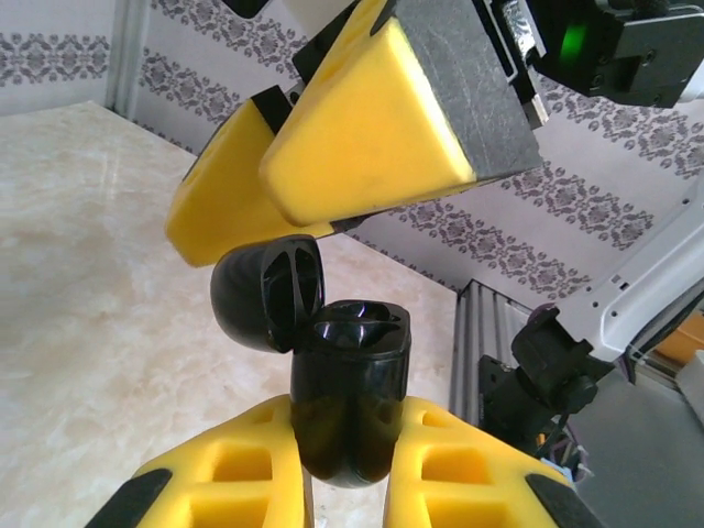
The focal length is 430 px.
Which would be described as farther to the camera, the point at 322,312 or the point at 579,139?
the point at 579,139

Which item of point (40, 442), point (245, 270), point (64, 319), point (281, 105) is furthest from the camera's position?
point (64, 319)

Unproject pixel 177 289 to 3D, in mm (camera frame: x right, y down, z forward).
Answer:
(-182, 24, 471)

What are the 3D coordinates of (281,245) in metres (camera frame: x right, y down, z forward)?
(-0.012, -0.004, 0.080)

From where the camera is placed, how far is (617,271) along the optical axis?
0.403 metres

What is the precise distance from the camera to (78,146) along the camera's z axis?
2.015 ft

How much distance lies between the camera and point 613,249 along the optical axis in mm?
699

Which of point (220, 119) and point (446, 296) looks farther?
point (220, 119)

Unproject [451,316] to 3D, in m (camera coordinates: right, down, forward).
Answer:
(0.163, 0.074, 0.659)

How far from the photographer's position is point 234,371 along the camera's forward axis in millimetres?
417

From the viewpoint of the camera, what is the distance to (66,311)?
392mm

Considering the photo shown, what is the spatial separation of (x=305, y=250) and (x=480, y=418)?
0.479 metres

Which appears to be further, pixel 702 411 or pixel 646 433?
pixel 702 411

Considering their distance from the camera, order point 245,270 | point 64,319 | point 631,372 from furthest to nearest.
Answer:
point 631,372
point 64,319
point 245,270

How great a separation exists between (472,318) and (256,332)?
2.122 ft

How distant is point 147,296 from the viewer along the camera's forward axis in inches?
17.58

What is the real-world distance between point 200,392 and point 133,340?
0.266 ft

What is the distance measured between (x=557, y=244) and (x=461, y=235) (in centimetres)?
15.7

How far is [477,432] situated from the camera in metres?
0.074

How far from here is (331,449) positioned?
72 mm

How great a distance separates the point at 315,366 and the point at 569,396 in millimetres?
428

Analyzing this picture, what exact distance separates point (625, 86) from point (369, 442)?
0.212 meters

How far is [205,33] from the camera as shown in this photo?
71.5cm
